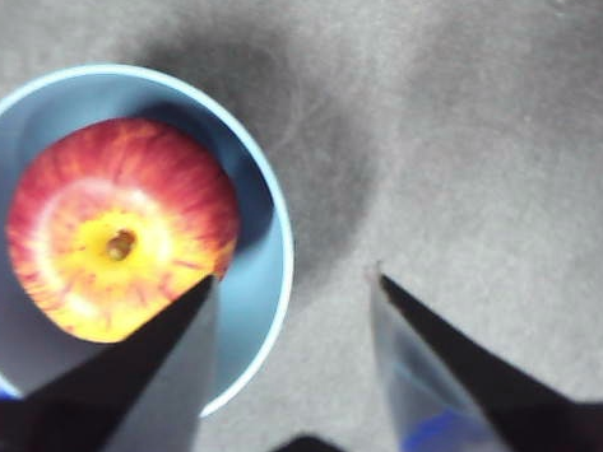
Only counting the approach direction, the apple is forward of the fingertip plane by 5.8 cm.
The left-right offset of the apple with respect to the end effector is 5.5 cm left.
For the fingers to line up with the blue bowl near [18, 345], the hand should shift 10.2 cm left.
The approach depth from the fingertips to the blue bowl is about 6.7 cm.
